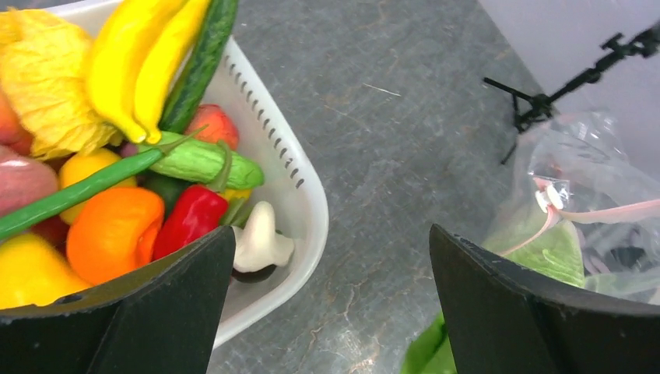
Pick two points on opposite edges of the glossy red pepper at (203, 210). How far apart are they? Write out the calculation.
Physical span ≈ 4.2 cm
Endpoints: (180, 197), (220, 220)
Apparent span = √((220 − 180)² + (220 − 197)²) = 46 px
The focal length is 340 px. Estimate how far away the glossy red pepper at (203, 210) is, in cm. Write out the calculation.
Distance from the camera = focal length × physical span / apparent span = 340 × 4.2 / 46 = 31.0 cm
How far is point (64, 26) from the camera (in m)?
0.295
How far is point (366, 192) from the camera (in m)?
0.502
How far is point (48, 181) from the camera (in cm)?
28.0
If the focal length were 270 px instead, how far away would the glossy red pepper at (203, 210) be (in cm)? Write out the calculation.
Distance from the camera = focal length × physical span / apparent span = 270 × 4.2 / 46 = 24.7 cm
